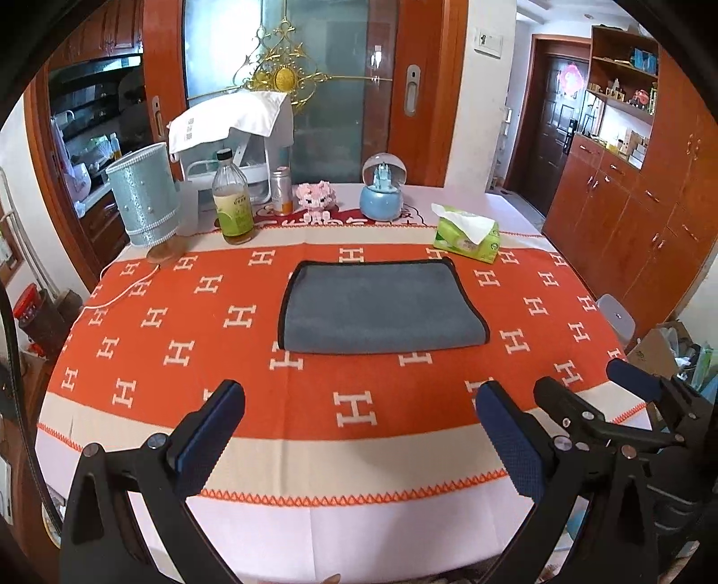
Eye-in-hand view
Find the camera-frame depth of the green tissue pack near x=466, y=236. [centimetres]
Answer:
47.5 cm
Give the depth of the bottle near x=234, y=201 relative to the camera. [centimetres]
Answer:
46.8 cm
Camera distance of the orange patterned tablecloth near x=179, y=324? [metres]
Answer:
0.389 m
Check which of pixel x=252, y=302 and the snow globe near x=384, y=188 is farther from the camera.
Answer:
The snow globe near x=384, y=188
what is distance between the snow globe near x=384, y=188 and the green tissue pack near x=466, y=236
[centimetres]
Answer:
21.9 cm
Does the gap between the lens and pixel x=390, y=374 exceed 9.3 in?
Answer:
Yes
